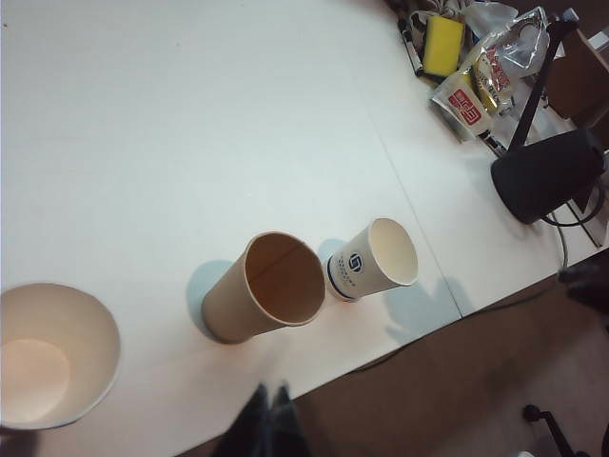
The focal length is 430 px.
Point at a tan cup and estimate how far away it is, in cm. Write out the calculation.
Location: (266, 286)
Edges: (229, 343), (309, 247)
Apparent span = sqrt((309 - 229)^2 + (343 - 247)^2) = 125 px
True span: about 11.0 cm
Distance from the camera = focal length * true span / apparent span = 430 * 11.0 / 125 = 37.8 cm
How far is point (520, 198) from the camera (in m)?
0.842
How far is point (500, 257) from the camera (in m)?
0.750
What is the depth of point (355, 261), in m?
0.427
